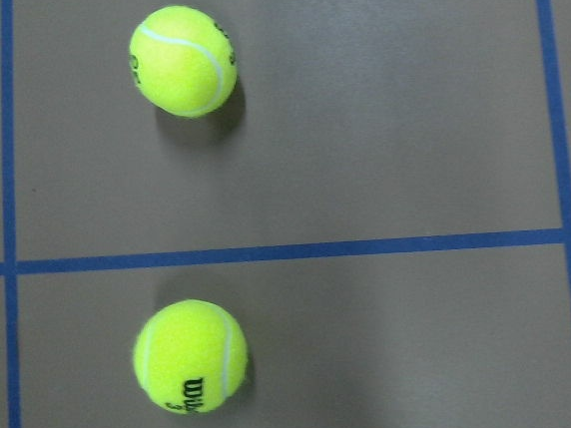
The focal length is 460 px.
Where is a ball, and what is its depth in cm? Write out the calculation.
Location: (181, 51)
Edges: (147, 98), (219, 26)
Size in pixels = √((219 - 147)² + (98 - 26)²) = 102 px
True size ≈ 6.5 cm
Depth = focal length × true size / size in pixels = 460 × 6.5 / 102 = 29.3 cm
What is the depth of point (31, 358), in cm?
34.2
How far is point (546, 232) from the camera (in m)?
0.314
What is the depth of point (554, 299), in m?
0.312
